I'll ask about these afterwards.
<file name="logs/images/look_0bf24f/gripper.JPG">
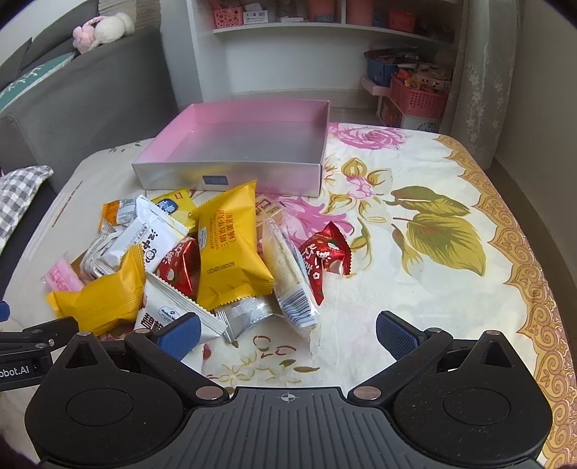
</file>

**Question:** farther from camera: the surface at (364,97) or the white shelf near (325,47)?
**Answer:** surface at (364,97)

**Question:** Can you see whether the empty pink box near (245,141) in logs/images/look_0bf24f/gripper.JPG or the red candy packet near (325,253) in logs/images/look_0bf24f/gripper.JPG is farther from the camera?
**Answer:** empty pink box

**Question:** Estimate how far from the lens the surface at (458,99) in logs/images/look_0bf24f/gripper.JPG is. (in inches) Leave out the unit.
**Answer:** 25

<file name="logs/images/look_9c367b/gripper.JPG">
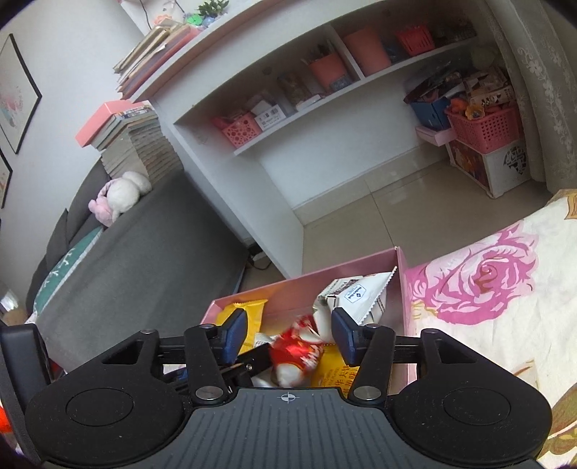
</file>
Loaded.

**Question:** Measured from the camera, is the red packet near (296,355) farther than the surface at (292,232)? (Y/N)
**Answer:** N

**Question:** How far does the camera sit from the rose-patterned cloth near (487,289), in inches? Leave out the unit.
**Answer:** 7

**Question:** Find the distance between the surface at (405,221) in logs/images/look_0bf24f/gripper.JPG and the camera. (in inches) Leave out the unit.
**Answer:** 11

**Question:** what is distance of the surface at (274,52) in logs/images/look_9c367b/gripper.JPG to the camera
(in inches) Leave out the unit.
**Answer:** 19

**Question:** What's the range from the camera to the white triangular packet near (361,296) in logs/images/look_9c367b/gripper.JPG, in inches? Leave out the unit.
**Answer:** 8

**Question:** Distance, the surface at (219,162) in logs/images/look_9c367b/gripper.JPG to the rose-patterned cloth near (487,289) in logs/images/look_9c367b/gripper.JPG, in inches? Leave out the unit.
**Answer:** 28

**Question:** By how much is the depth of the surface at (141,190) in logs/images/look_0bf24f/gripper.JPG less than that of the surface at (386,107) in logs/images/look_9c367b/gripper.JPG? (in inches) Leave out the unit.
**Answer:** 21

